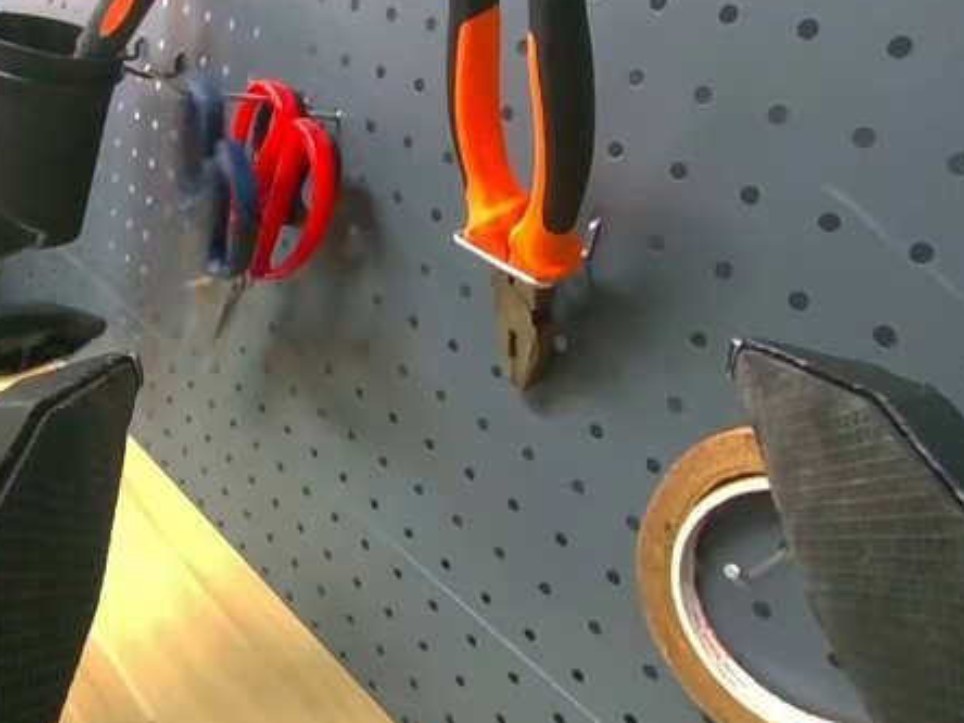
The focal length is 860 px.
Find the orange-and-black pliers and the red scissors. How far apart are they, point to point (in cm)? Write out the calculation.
Orange-and-black pliers: pixel (522, 233), depth ≈ 26.0 cm
Red scissors: pixel (294, 153), depth ≈ 36.7 cm
Difference across the image ≈ 8.9 cm
Depth difference = 36.7 - 26.0 = 10.7 cm
Distance = √(difference across the image² + depth difference²) = √(8.9² + 10.7²) = 13.9 cm
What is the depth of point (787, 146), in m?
0.235
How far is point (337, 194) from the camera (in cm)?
38.8
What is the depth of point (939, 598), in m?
0.069
